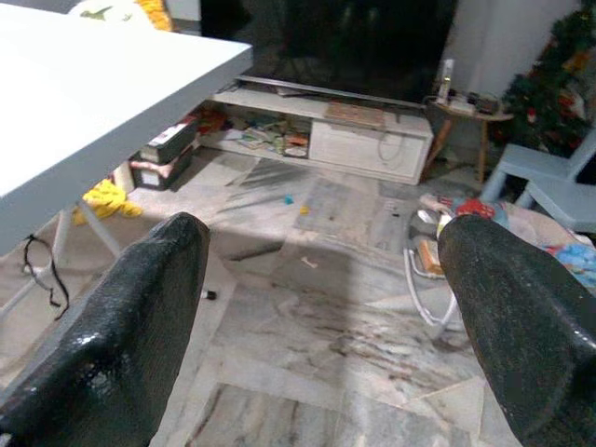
0.5 m — is the point at (211, 399) closer than that to the camera? True or false? -> false
Quick check: how far is the point at (353, 276) from the point at (443, 347)? Report lengths in metres. -> 0.357
Please tell me the depth of the point at (282, 322) as seen from the camera. Report lengths in metres. -> 1.103
What's the depth to the point at (381, 372)? Report lengths in metres. -> 1.004
Please compute the straight-line distance between the point at (350, 292) and the point at (211, 399). Report lengths in metres. -> 0.534
Does the camera see the point at (353, 276) from a shorter distance than the point at (443, 347)? True or false? -> false
Do you think the point at (57, 136) or the point at (350, 292) is closer to the camera? -> point at (57, 136)
Tell me the distance between the point at (57, 136) and the point at (282, 322). Report lengths in metres. -> 0.855
